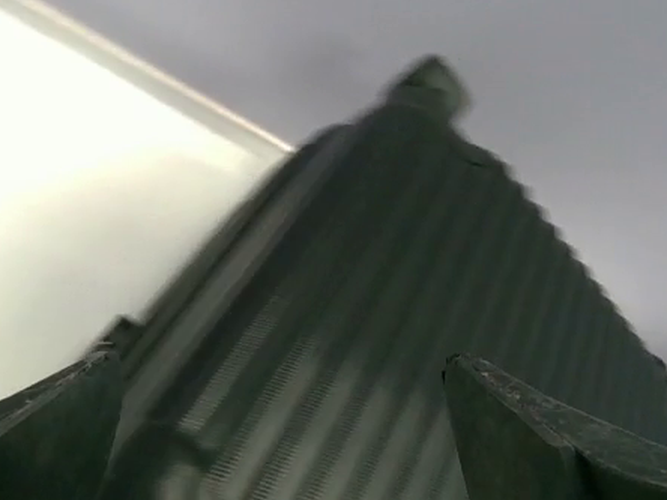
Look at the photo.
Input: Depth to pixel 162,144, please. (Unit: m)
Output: 0.501 m
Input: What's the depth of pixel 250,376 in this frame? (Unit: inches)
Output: 9.2 in
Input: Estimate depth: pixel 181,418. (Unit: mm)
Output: 214 mm
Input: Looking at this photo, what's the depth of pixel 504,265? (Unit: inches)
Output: 13.9 in
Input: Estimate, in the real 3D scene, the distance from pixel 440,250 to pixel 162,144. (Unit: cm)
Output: 28.4 cm
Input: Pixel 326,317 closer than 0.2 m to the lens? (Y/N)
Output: N
